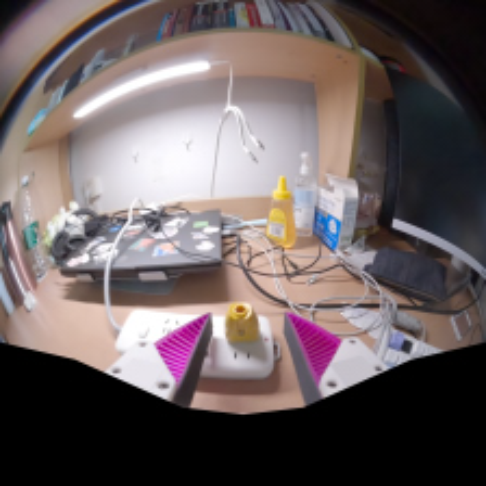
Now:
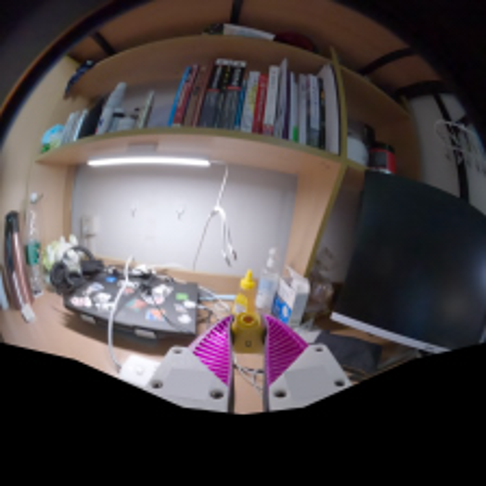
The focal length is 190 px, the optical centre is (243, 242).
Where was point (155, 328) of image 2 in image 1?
[164, 265]
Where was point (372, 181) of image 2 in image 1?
[394, 75]
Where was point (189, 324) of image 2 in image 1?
[212, 250]
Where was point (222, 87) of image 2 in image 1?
[208, 11]
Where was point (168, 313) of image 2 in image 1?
[182, 244]
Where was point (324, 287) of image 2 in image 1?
[371, 196]
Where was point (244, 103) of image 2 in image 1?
[235, 17]
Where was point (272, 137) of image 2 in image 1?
[274, 29]
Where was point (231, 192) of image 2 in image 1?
[241, 110]
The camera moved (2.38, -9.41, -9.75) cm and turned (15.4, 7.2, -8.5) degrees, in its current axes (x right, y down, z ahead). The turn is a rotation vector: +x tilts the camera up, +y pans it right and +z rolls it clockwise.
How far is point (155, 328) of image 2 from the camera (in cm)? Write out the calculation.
Same point in image 1: (164, 265)
Lens distortion: too large to triangulate
Estimated depth ≈ 32.1 cm
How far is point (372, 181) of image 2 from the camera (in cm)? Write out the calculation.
Same point in image 1: (394, 75)
Lens distortion: too large to triangulate
Estimated depth ≈ 34.2 cm
